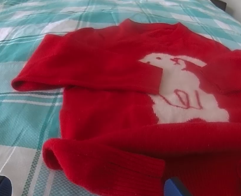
[request] What's the front-to-back distance from pixel [199, 165] to the small red sweater located at [118, 118], relative to the camera (centimetres)? Use a full sentence.
[reply] The front-to-back separation from pixel [199, 165] back to the small red sweater located at [118, 118] is 5.5 cm.
[request] How far does the camera sit from pixel [215, 193] (centimetres)? Tell me briefly.
[reply] Pixel [215, 193] lies at roughly 15.0 cm from the camera.
[request] In this picture, how far from the camera is pixel [197, 27] (centimetres)? Use a full sentence.
[reply] Relative to the camera, pixel [197, 27] sits at a depth of 48.1 cm.
[request] Next, the distance between the small red sweater located at [118, 118] and pixel [135, 64]. (in centimetres) Use a full sentence.
[reply] The segment joining the small red sweater located at [118, 118] and pixel [135, 64] has a length of 11.3 cm.
